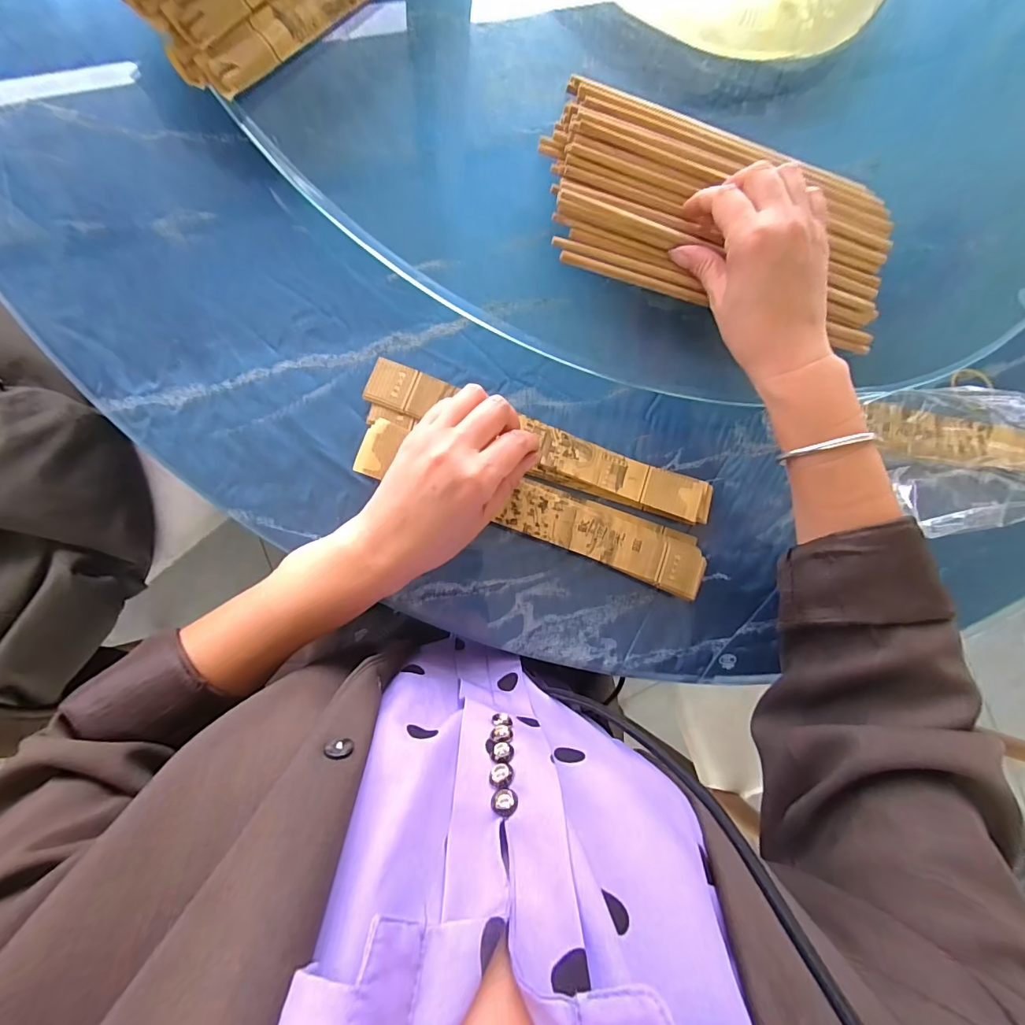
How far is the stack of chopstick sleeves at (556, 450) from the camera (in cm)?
35.3
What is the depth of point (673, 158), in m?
0.33
